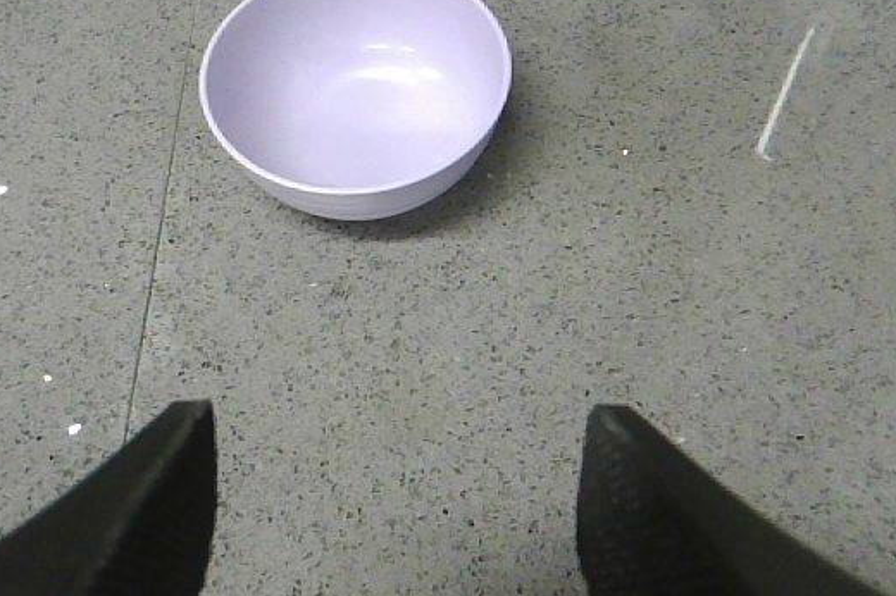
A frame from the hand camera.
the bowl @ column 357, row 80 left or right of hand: Left.
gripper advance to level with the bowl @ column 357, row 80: 319 mm.
